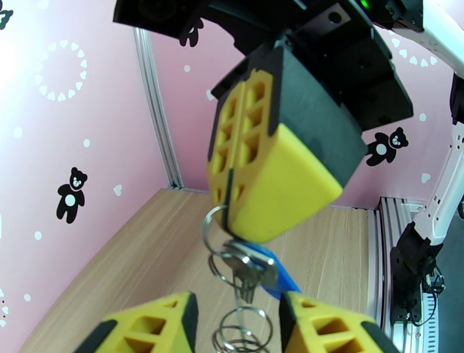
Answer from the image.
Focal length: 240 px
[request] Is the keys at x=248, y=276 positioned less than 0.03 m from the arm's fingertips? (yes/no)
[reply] yes
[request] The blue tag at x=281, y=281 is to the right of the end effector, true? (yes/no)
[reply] yes
